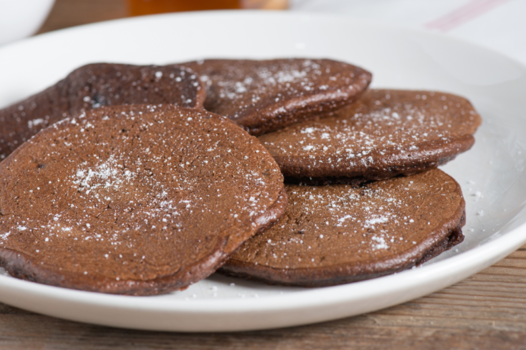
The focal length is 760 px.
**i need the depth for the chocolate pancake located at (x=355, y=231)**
~25.8 centimetres

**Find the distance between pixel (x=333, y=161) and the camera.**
~27.8 centimetres

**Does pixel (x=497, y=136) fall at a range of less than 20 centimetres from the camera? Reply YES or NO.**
NO

